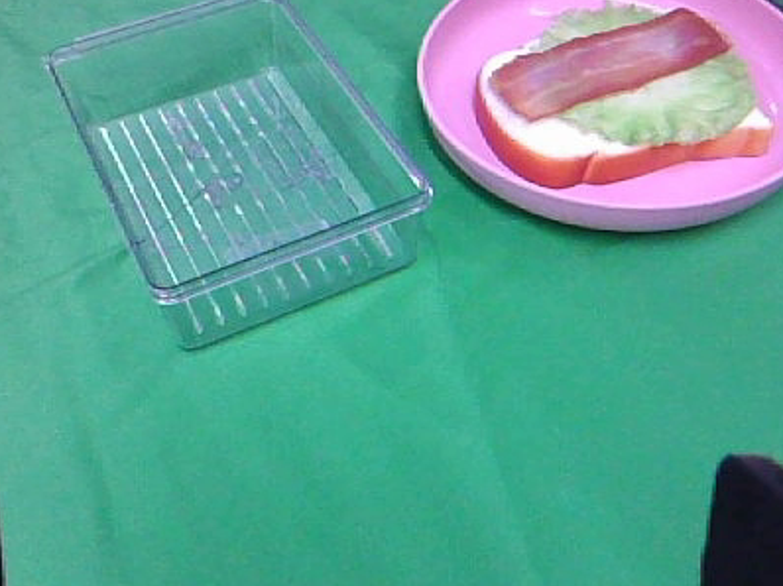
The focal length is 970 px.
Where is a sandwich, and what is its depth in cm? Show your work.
Position in the image: (632, 91)
Opposite edges: (476, 117), (747, 66)
Span in pixels = sqrt((747 - 476)**2 + (117 - 66)**2) = 276 px
Actual span ~ 14.5 cm
Depth = focal length * actual span / span in pixels = 970 * 14.5 / 276 = 51.0 cm
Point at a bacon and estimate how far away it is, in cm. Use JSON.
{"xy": [579, 71], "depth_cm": 50.8}
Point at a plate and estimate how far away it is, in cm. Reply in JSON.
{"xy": [508, 4], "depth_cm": 57.3}
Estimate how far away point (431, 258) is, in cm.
47.1
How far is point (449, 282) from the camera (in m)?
0.461
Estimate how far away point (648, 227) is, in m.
0.460
